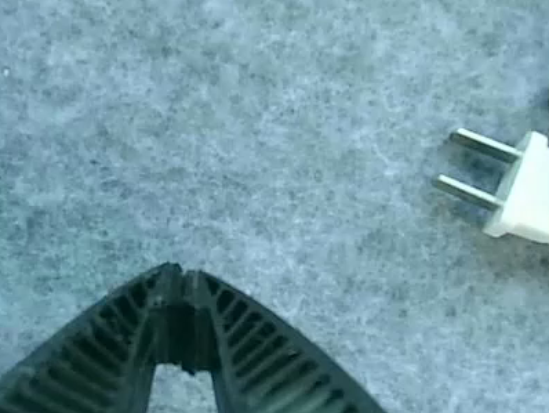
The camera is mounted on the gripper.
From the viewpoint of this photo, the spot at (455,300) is 18 centimetres away.
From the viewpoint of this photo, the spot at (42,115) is 16 centimetres away.
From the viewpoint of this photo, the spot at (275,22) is 17 centimetres away.
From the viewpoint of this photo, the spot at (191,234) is 16 centimetres away.
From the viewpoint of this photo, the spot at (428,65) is 18 centimetres away.
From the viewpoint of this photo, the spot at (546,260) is 18 centimetres away.
